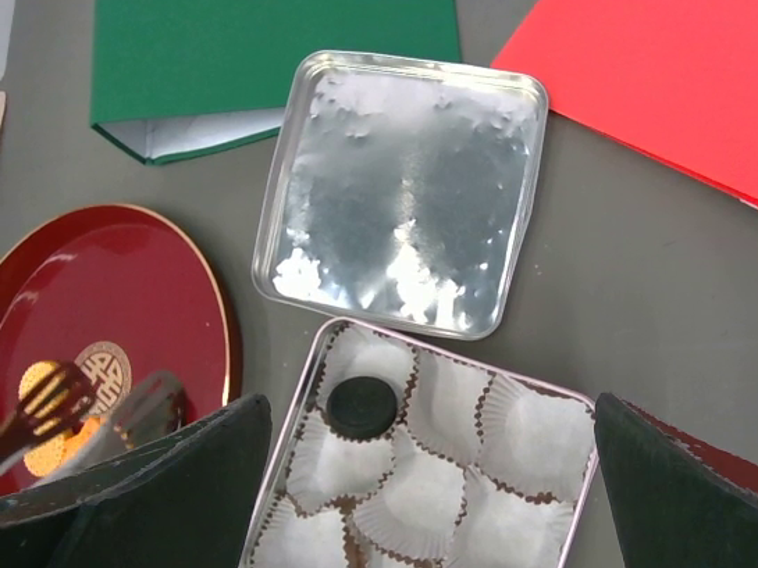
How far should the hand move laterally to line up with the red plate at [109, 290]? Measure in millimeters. Left: 289mm
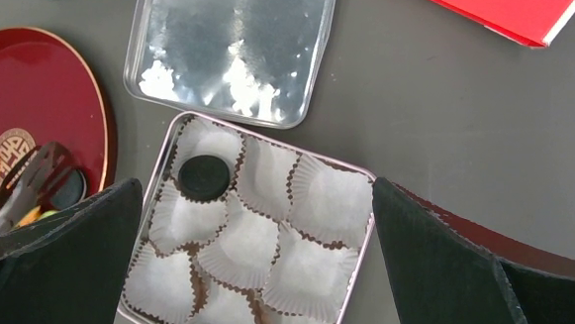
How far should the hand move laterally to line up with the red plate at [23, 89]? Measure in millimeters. Left: 285mm
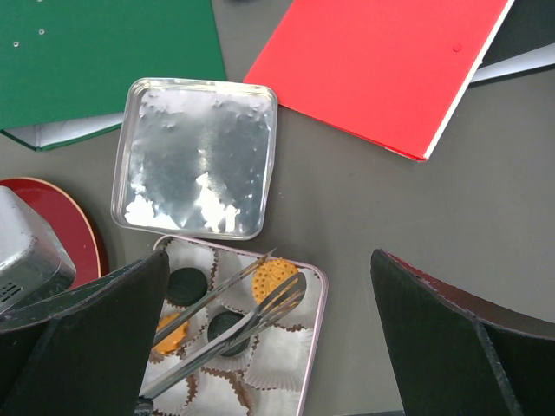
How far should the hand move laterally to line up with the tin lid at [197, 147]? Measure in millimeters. Left: 91mm
